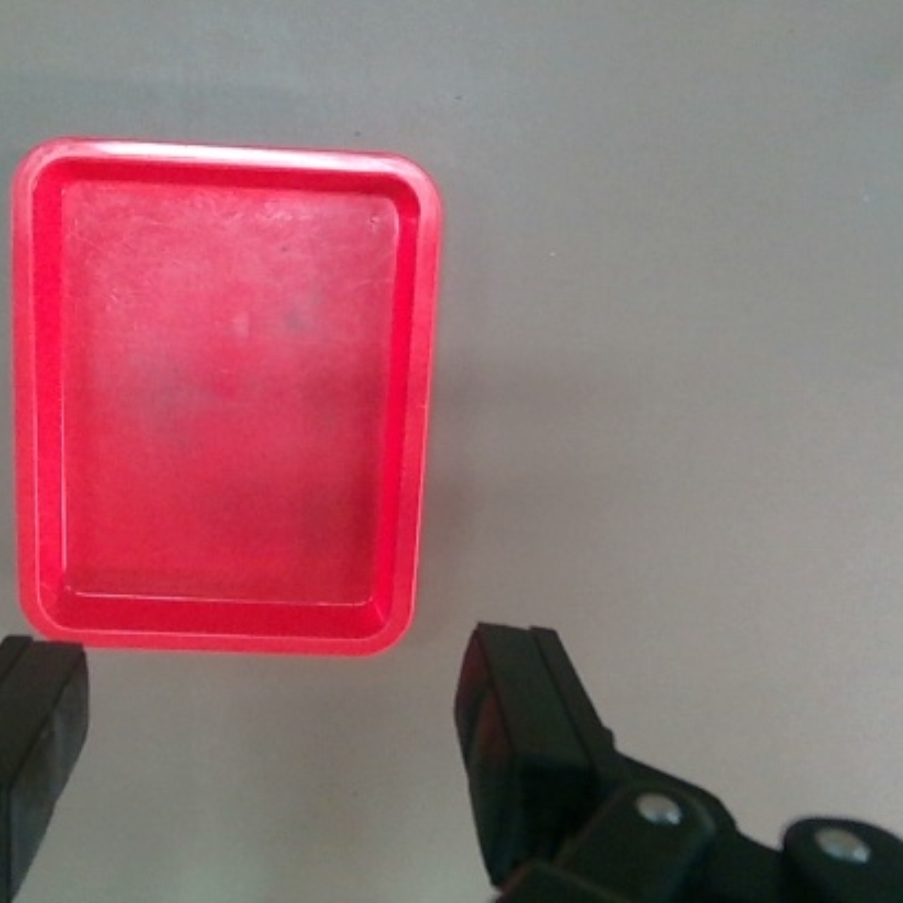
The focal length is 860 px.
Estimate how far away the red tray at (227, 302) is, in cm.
56.9
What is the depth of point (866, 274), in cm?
57.1
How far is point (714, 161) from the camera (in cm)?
55.5
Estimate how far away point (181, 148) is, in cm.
52.6
